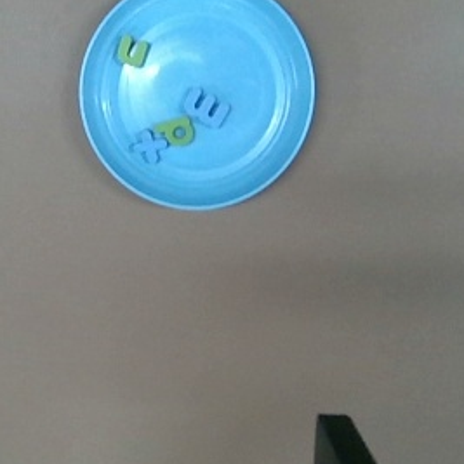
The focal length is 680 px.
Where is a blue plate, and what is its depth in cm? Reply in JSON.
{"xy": [197, 79], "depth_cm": 58.9}
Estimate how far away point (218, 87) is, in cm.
59.0
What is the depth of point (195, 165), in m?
0.600
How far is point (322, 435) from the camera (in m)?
0.142
